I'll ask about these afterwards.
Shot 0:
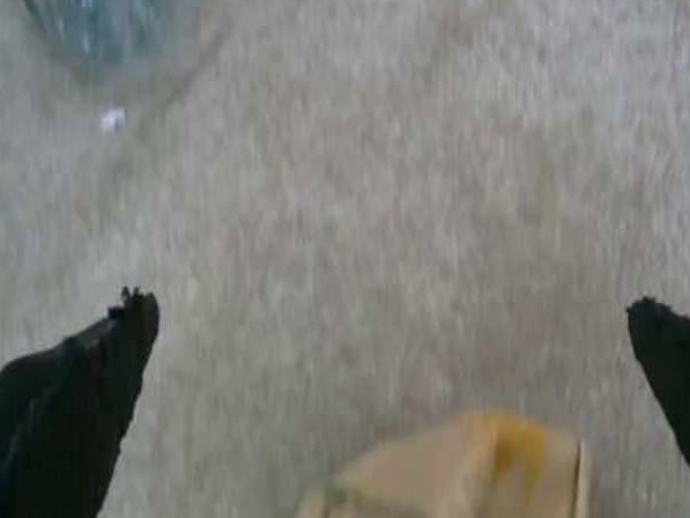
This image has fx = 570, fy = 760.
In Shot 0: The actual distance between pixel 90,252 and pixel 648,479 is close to 0.22 m.
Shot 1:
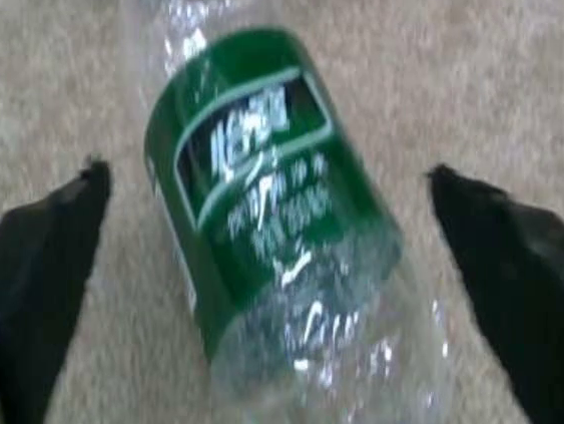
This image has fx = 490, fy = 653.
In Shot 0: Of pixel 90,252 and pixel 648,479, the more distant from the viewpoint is pixel 90,252.
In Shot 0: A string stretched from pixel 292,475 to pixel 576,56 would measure 0.18 m.
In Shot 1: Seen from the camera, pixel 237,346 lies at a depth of 0.11 m.
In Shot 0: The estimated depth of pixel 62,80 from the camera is 0.26 m.
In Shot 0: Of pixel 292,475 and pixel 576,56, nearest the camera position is pixel 292,475.
